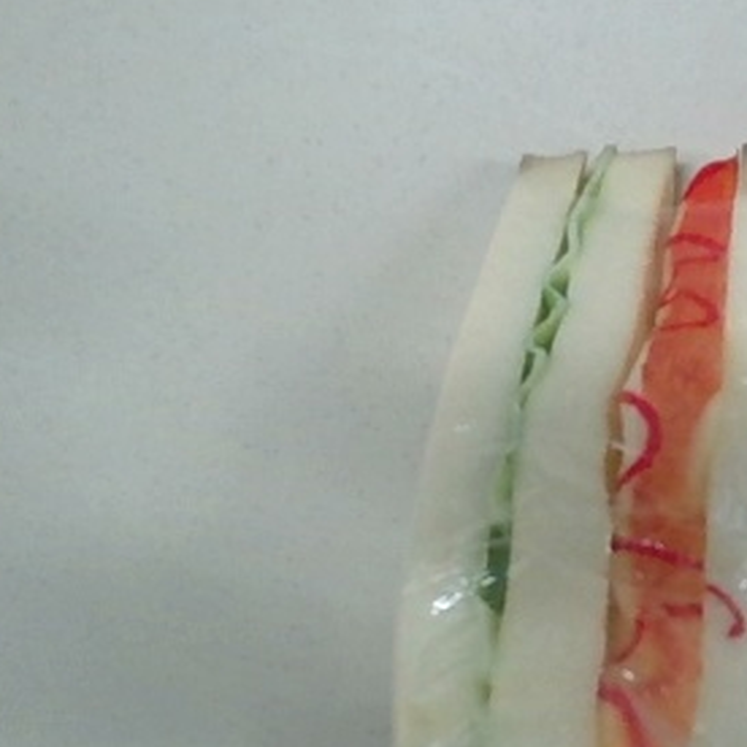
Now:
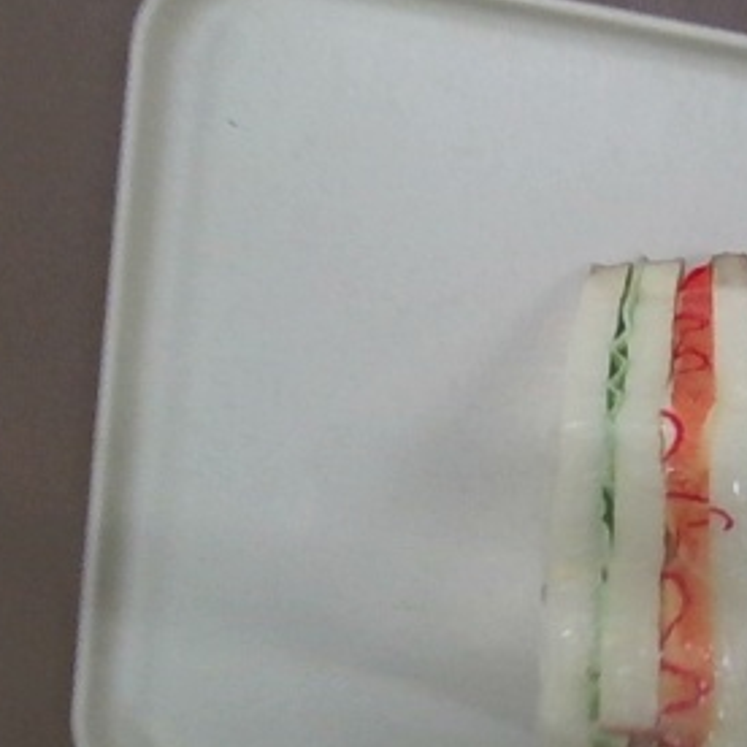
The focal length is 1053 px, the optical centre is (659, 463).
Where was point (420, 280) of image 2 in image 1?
[283, 174]
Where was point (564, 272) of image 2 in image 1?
[502, 159]
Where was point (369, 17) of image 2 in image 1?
out of view
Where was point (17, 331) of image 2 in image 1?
out of view
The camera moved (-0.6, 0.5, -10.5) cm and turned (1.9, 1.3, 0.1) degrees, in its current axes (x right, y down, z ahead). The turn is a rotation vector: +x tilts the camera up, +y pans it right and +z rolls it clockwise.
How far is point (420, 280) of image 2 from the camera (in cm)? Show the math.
Same point in image 1: (283, 174)
Lens distortion: small
Corrected for the turn = (283, 174) rotated by (-1.9, -1.3, -0.1) degrees = (259, 210)
Shift in x = 259 - 420 = -161 px
Pixels from centre = 259 - 659 = -400 px
Depth = (focal length * move right - pixels from centre * move ahead) / shift = (1053 * (-0.6) - (-400) * (-10.5)) / (-161) = (-631.8 - 4200) / (-161) = -4831.8 / (-161) = 30.0 cm
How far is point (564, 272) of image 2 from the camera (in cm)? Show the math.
Same point in image 1: (502, 159)
Lens distortion: small
Corrected for the turn = (502, 159) rotated by (-1.9, -1.3, -0.1) degrees = (479, 196)
Shift in x = 479 - 564 = -85 px
Pixels from centre = 479 - 659 = -180 px
Depth = (focal length * move right - pixels from centre * move ahead) / shift = (1053 * (-0.6) - (-180) * (-10.5)) / (-85) = (-631.8 - 1890) / (-85) = -2521.8 / (-85) = 29.7 cm
